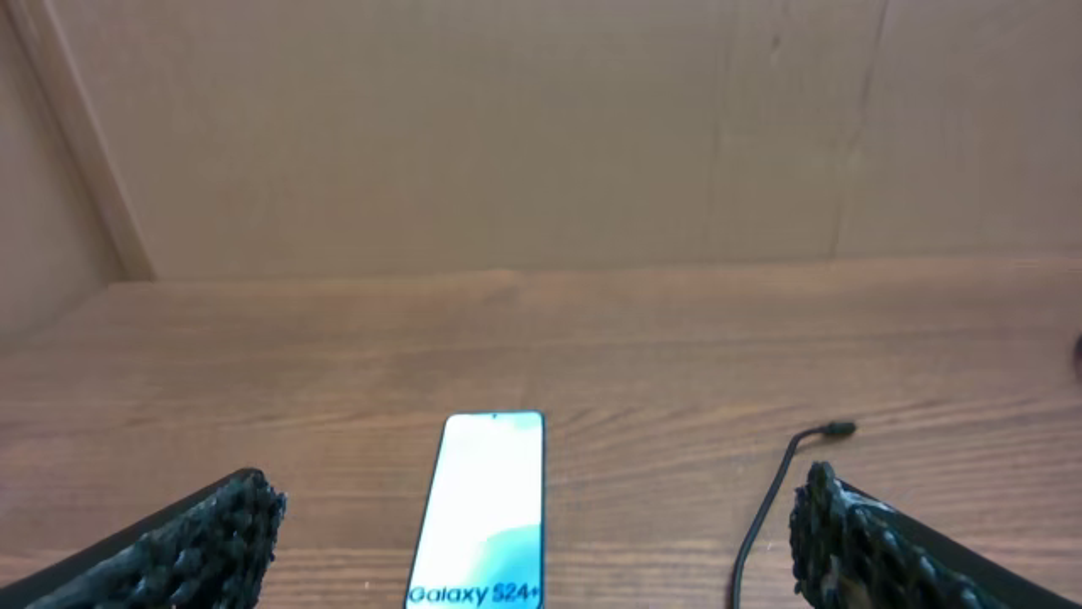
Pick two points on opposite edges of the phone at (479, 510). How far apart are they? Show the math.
Real size: about 7.4 cm
Opposite edges: (425, 510), (543, 510)
Size in the image = 543 - 425 = 118 px
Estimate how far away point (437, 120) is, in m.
0.578
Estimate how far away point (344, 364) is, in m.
0.498
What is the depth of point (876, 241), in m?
0.628
